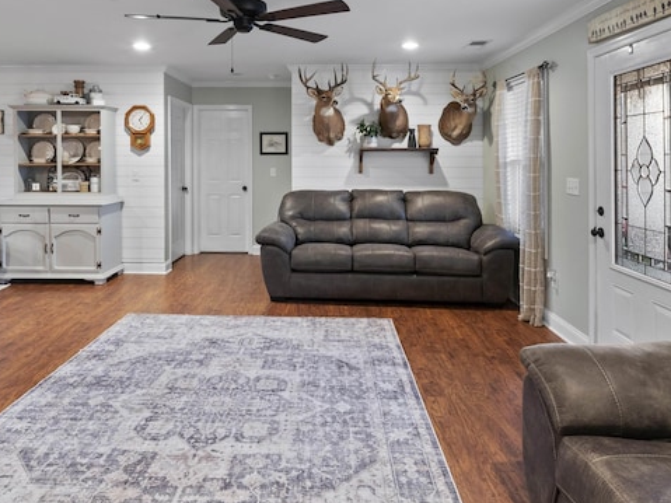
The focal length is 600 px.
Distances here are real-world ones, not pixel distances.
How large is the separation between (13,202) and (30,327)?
2.28m

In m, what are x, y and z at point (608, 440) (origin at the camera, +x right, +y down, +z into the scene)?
(0.75, 0.52, 1.68)

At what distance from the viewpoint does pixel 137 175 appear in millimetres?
6896

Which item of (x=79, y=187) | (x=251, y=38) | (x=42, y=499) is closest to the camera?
(x=42, y=499)

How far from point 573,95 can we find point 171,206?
490 cm

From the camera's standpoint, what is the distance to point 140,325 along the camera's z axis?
4577 mm

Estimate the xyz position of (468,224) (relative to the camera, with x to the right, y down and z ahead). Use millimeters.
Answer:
(1331, -267, 6101)

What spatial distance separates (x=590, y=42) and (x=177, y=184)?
530 cm

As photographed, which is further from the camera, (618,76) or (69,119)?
(69,119)

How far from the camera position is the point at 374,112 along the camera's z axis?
667 centimetres

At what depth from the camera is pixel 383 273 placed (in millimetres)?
5509

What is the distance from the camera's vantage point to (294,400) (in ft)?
10.2

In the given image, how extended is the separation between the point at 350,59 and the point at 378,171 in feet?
4.04

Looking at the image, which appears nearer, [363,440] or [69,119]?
[363,440]

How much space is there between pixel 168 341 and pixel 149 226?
3.11m

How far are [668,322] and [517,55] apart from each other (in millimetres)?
3200

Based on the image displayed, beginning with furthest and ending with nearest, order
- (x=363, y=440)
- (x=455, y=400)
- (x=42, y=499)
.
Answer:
1. (x=455, y=400)
2. (x=363, y=440)
3. (x=42, y=499)

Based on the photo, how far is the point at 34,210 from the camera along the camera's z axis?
623 cm

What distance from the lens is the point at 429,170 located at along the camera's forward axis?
674 centimetres

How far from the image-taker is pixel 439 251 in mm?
5504

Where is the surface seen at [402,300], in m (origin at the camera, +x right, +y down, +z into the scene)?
(0.62, 0.45, 5.61)

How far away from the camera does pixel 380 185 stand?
6.76 meters

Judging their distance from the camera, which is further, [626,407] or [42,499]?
[42,499]
